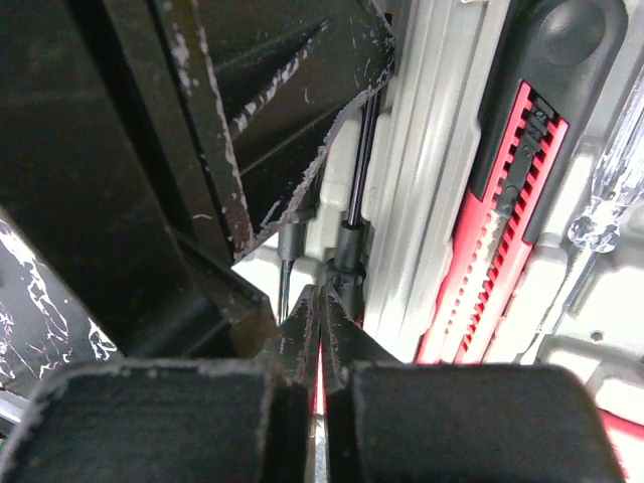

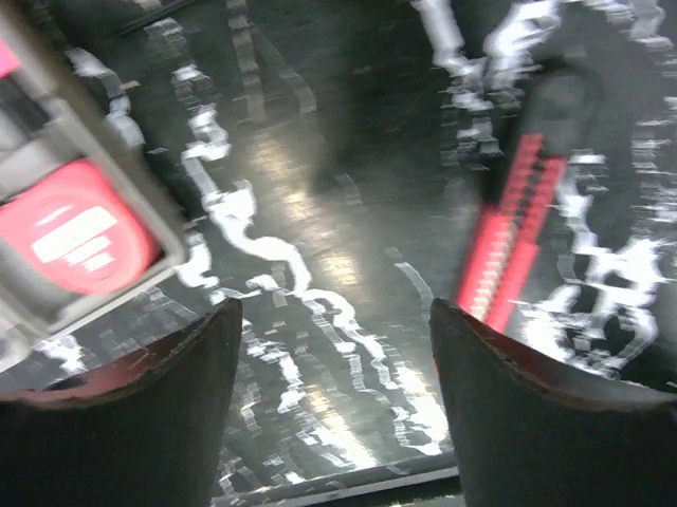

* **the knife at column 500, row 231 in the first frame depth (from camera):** 126 millimetres
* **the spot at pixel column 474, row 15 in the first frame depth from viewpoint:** 98 millimetres
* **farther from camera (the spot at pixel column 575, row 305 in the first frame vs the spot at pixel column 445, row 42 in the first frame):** The spot at pixel column 575, row 305 in the first frame
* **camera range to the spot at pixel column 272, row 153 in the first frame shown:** 83 millimetres
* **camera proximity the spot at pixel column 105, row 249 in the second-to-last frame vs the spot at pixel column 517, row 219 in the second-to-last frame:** The spot at pixel column 105, row 249 in the second-to-last frame
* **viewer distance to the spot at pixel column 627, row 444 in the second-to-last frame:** 30 millimetres
